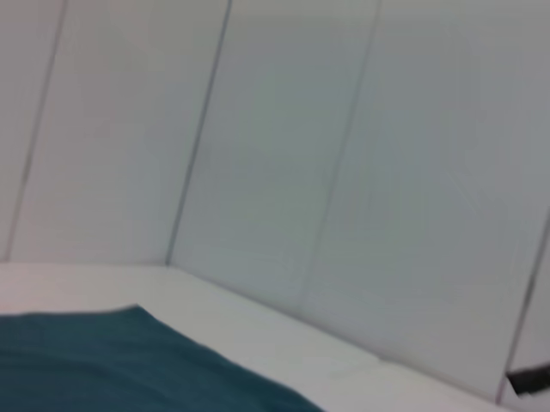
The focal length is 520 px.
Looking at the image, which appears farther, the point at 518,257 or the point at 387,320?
the point at 387,320

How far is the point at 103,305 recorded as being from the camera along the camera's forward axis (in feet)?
2.781

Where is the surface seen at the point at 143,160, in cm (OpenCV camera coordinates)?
(-27.4, -10.7, 114.9)

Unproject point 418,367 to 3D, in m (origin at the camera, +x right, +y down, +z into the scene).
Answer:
(0.252, 0.269, 0.895)

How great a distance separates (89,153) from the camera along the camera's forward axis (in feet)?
3.415

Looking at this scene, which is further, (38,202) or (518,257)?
(38,202)

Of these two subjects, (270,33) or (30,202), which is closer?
(30,202)

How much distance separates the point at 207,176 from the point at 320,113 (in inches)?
12.57

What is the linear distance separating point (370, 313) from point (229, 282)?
0.341m

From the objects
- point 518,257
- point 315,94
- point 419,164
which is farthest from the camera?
point 315,94

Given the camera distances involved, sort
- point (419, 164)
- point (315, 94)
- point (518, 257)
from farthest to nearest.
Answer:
point (315, 94)
point (419, 164)
point (518, 257)

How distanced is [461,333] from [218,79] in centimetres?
77.1

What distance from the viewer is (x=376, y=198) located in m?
0.979

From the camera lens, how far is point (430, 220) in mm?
913

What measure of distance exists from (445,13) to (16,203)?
33.07 inches

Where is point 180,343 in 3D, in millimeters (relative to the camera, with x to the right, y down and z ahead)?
(-124, 187, 732)

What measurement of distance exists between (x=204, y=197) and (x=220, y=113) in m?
0.201

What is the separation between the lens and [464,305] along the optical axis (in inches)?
33.90

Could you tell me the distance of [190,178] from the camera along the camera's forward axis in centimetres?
126.3

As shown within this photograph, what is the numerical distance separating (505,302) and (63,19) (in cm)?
88.7

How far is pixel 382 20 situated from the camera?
1018 millimetres

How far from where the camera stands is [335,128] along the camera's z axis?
1.050 m

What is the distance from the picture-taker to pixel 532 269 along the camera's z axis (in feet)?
2.638
